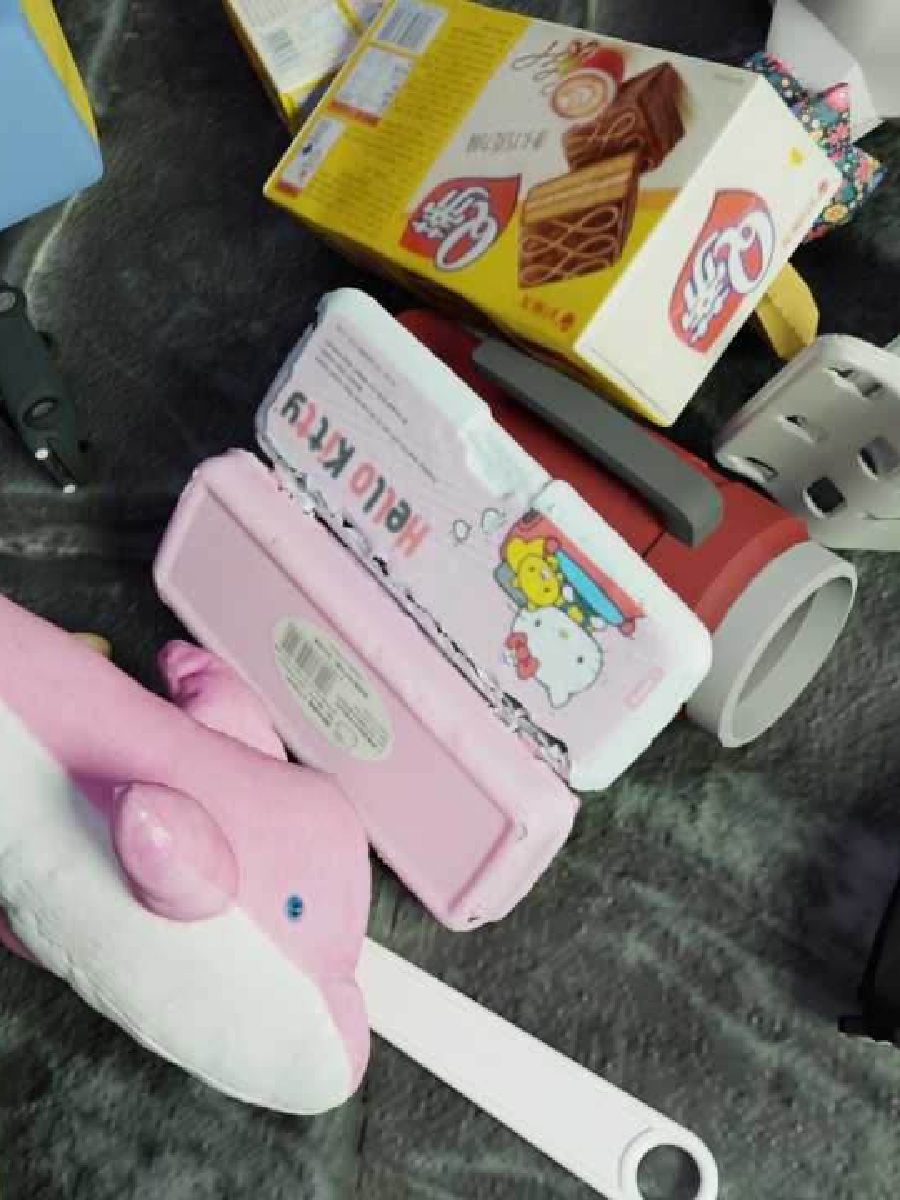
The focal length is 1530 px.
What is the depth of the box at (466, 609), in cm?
54.9
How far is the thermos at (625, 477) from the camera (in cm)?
56.3
